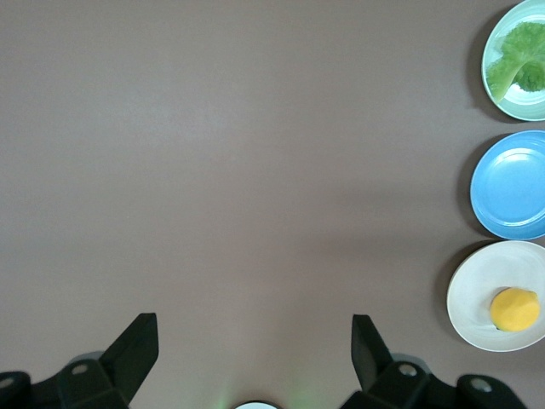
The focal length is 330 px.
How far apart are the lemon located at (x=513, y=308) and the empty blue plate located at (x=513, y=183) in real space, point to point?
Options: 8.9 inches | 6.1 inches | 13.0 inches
8.9 inches
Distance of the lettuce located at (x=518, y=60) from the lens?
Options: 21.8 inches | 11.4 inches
21.8 inches
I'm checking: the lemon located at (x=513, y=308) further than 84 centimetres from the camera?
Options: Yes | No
No
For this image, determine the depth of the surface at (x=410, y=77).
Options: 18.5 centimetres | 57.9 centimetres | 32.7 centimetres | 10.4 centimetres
57.9 centimetres
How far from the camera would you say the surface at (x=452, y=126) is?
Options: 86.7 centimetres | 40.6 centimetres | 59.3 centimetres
59.3 centimetres
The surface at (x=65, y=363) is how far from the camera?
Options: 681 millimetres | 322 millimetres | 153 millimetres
681 millimetres
